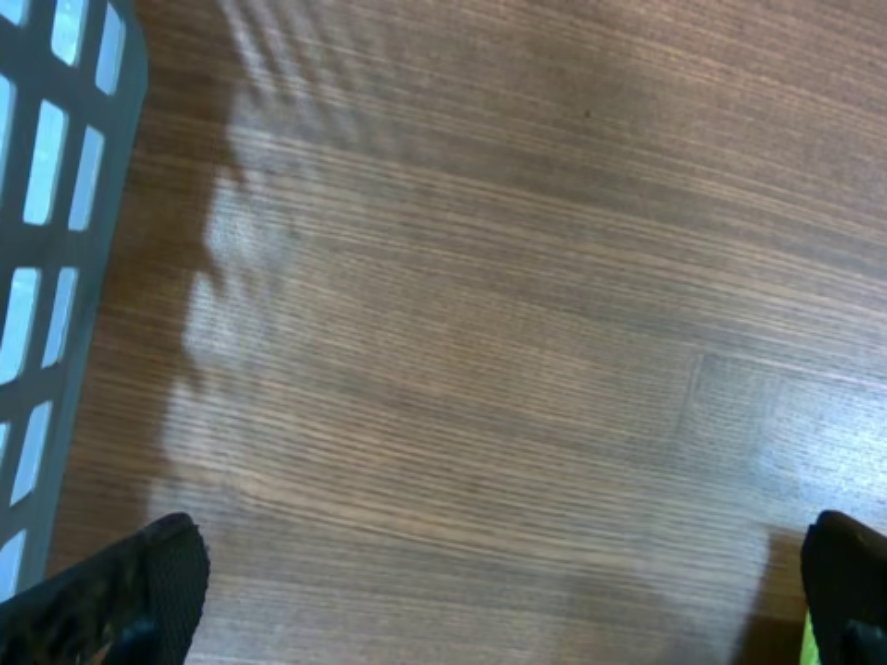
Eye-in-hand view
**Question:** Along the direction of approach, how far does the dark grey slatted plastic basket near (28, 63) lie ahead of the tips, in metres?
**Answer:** ~0.073 metres.

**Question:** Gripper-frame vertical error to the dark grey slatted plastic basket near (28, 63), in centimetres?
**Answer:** Up by 6.8 centimetres.

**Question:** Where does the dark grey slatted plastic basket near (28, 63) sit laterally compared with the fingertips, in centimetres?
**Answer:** Left by 10.5 centimetres.

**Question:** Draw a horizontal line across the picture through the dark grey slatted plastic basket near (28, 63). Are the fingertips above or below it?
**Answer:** Below.

